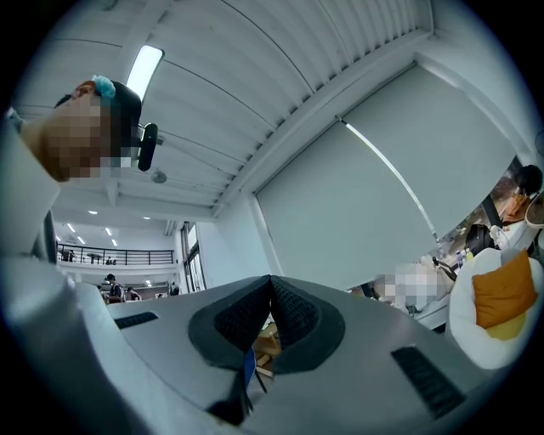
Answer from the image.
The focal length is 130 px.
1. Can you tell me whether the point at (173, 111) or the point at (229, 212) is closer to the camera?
the point at (173, 111)
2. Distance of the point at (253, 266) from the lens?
1.82 m
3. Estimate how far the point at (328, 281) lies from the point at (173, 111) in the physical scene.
2.55 m
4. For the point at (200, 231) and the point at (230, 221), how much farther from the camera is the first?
1.06 m
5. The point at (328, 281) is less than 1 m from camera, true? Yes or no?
no
